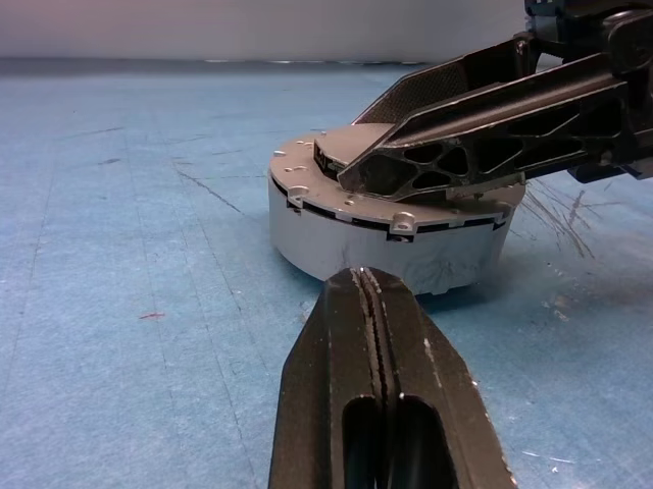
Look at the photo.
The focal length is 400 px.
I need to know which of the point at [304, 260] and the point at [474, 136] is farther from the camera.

point at [304, 260]

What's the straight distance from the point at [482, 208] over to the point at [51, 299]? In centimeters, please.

14.8

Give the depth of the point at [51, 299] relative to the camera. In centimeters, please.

13.7

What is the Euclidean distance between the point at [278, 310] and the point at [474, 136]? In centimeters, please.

8.3

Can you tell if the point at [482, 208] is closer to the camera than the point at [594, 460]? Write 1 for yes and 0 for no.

0

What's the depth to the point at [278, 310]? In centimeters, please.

14.0

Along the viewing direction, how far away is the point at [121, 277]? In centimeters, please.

14.9

